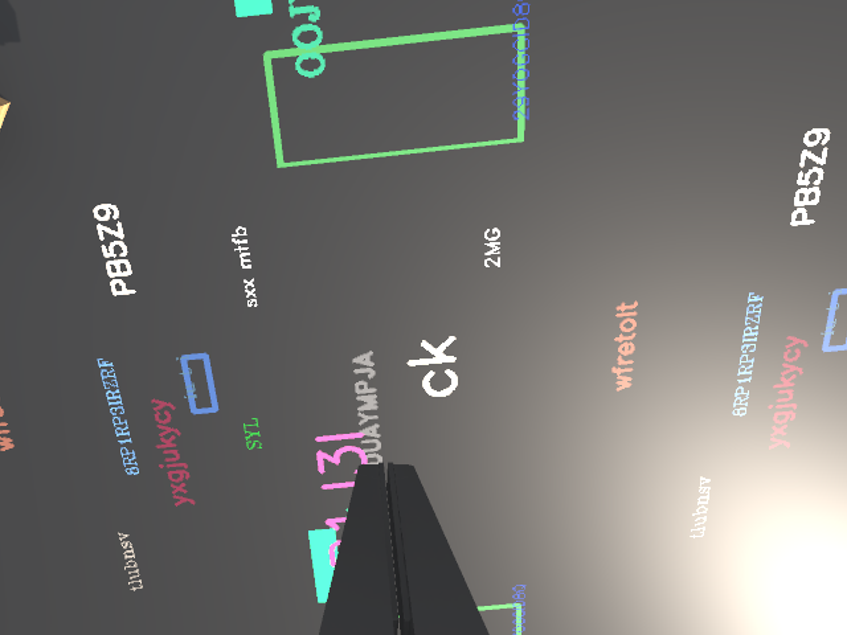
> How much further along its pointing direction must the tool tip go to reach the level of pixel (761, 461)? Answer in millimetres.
57 millimetres
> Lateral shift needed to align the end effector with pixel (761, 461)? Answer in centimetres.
right by 10.7 centimetres
